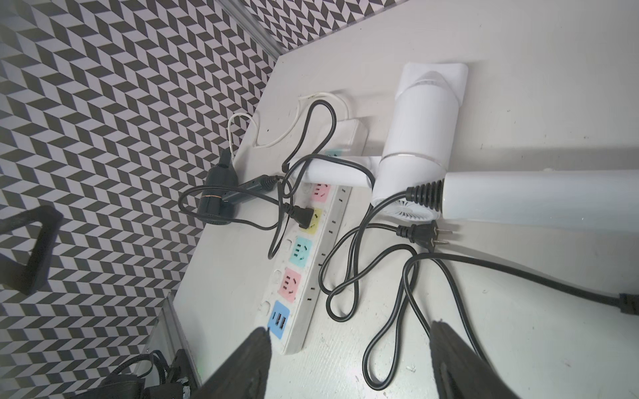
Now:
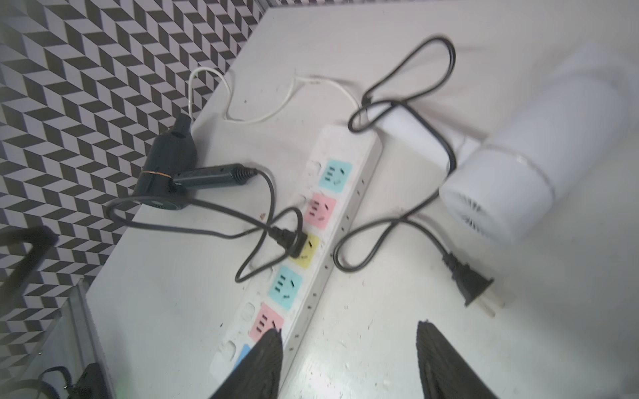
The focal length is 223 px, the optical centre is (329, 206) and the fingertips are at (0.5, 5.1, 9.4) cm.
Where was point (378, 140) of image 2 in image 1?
[361, 124]
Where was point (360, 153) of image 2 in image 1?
[347, 138]
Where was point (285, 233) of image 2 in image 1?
[296, 209]
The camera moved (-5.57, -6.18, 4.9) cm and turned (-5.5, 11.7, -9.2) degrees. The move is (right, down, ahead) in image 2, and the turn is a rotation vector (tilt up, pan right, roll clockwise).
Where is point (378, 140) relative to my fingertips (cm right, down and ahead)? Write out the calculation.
Match in image 1: (361, 124)
Lens distortion: small
Without the rotation = (361, 124) rotated by (5.5, -11.7, 9.2) degrees = (331, 103)
Shift in x = 331 − 378 = -47 px
Pixels from centre = 331 − 329 = 2 px
Depth = (focal length × move right − pixels from centre × move ahead) / shift = (223 × (-5.57) − 2 × 4.9) / (-47) = (-1242.11 − 9.8) / (-47) = -1251.91 / (-47) = 26.6 cm
Right of the camera ≈ 5.8 cm
Down from the camera ≈ -7.3 cm
Offset = (right, down, depth) − fingertips = (5.8, -7.3, 26.6) − (0.5, 5.1, 9.4) = (5.3, -12.4, 17.2) cm
Between the fingers? no
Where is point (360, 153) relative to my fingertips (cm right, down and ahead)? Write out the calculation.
Match in image 1: (347, 138)
Lens distortion: small
Without the rotation = (347, 138) rotated by (5.5, -11.7, 9.2) degrees = (314, 114)
Shift in x = 314 − 360 = -46 px
Pixels from centre = 314 − 329 = -15 px
Depth = (focal length × move right − pixels from centre × move ahead) / shift = (223 × (-5.57) − (-15) × 4.9) / (-46) = (-1242.11 − (-73.5)) / (-46) = -1168.61 / (-46) = 25.4 cm
Right of the camera ≈ 3.5 cm
Down from the camera ≈ -5.6 cm
Offset = (right, down, depth) − fingertips = (3.5, -5.6, 25.4) − (0.5, 5.1, 9.4) = (3.0, -10.7, 16.0) cm
Between the fingers? no
